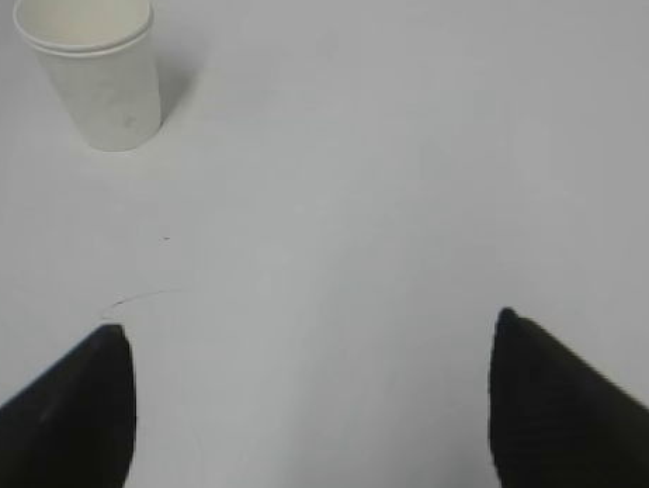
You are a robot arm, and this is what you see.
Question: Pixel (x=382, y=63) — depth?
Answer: 489 millimeters.

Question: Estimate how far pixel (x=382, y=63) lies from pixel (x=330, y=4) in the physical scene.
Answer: 78 millimeters.

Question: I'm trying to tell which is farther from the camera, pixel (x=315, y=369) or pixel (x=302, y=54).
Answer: Pixel (x=302, y=54).

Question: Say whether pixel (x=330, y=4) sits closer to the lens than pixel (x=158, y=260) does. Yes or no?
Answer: No.

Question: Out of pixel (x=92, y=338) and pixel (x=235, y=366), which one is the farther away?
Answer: Pixel (x=235, y=366).

